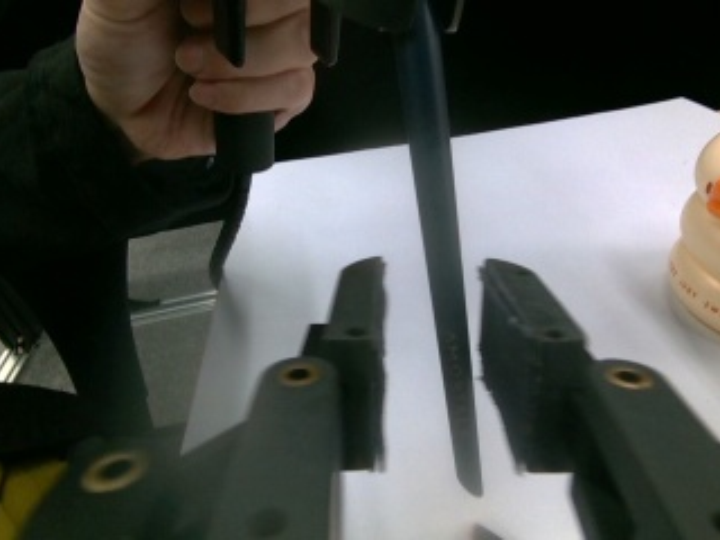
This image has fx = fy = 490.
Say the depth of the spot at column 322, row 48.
156 millimeters
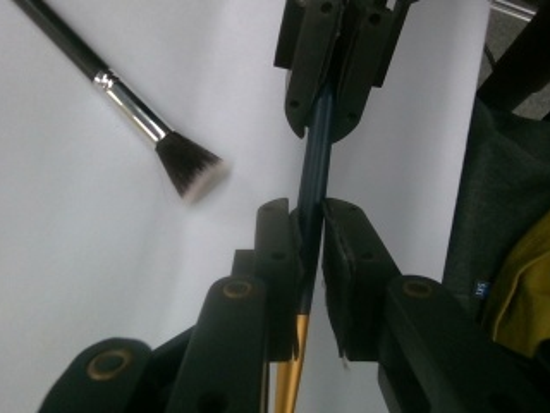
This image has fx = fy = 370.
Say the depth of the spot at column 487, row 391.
47 millimeters
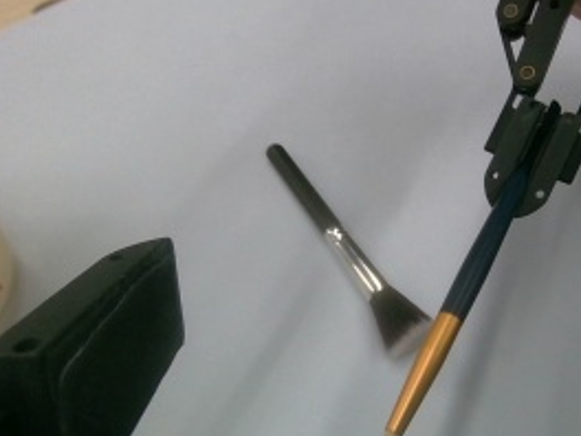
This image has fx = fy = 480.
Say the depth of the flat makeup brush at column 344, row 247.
250 millimeters
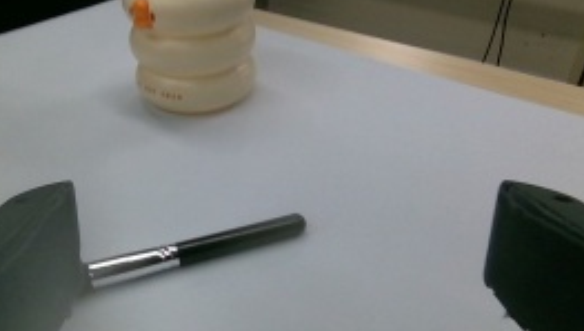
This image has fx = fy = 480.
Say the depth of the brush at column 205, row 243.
254 millimeters
